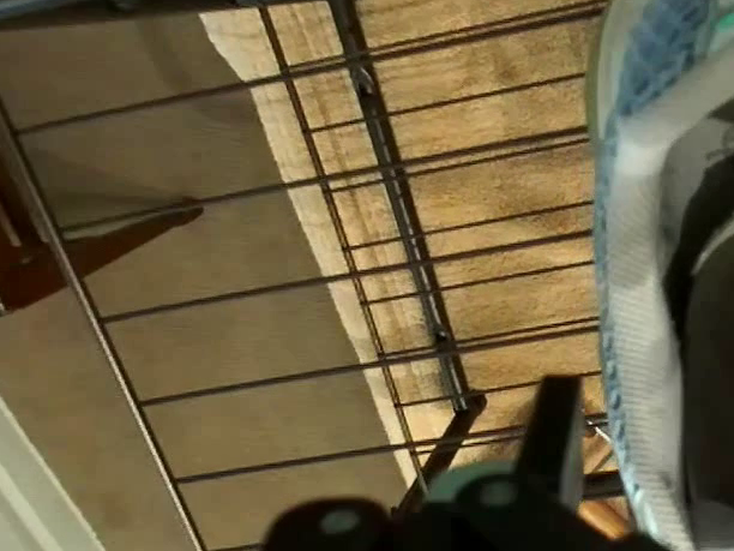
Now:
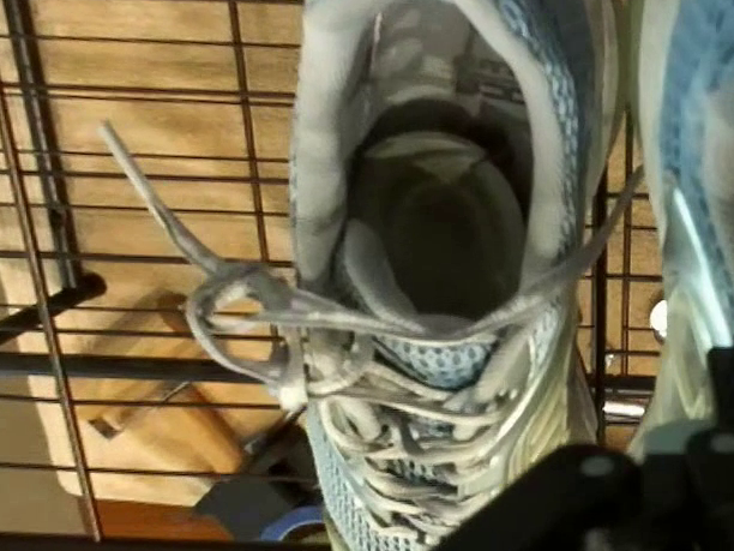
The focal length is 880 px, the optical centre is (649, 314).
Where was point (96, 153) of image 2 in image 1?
[468, 266]
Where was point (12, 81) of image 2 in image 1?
[382, 207]
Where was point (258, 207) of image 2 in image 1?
hidden
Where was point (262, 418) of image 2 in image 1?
hidden
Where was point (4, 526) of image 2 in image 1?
out of view
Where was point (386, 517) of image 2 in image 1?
out of view
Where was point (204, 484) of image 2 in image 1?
out of view
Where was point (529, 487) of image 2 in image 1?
on the gripper
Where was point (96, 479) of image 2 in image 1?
out of view
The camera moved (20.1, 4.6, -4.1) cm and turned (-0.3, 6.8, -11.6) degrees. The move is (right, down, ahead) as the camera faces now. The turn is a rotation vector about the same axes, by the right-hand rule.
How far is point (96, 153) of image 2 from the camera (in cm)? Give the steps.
Same point in image 1: (468, 266)
Lens distortion: small
Corrected for the turn = (468, 266) rotated by (0.3, -6.8, 11.6) degrees = (371, 212)
Disparity in x = 371 − 96 = 275 px
Pixels from centre = 371 − 649 = -278 px
Depth = (focal length × move right − pixels from centre × move ahead) ÷ disparity = (880 × 20.1 − (-278) × (-4.1)) ÷ 275 = (17688 − 1139.8) ÷ 275 = 16548.2 ÷ 275 = 60.2 cm
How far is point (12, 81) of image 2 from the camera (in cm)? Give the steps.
Same point in image 1: (382, 207)
Lens distortion: small
Corrected for the turn = (382, 207) rotated by (0.3, -6.8, 11.6) degrees = (293, 133)
Disparity in x = 293 − 12 = 281 px
Pixels from centre = 293 − 649 = -356 px
Depth = (focal length × move right − pixels from centre × move ahead) ÷ disparity = (880 × 20.1 − (-356) × (-4.1)) ÷ 281 = (17688 − 1459.6) ÷ 281 = 16228.4 ÷ 281 = 57.8 cm
